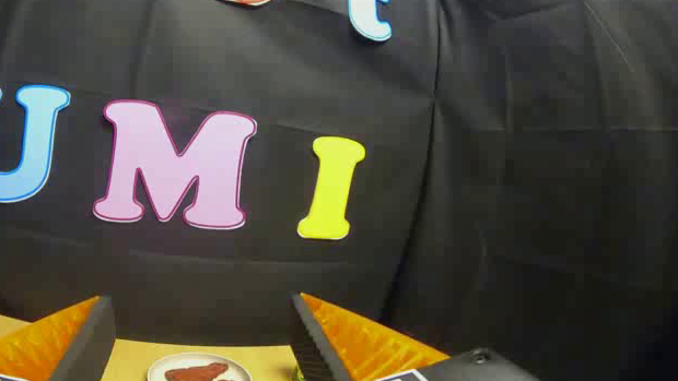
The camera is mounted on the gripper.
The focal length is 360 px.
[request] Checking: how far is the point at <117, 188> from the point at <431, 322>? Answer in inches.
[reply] 39.5
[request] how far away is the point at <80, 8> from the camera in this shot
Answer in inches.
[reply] 21.2
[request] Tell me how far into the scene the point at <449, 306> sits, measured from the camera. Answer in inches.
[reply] 40.0
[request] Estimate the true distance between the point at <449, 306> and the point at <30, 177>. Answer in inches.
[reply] 46.5
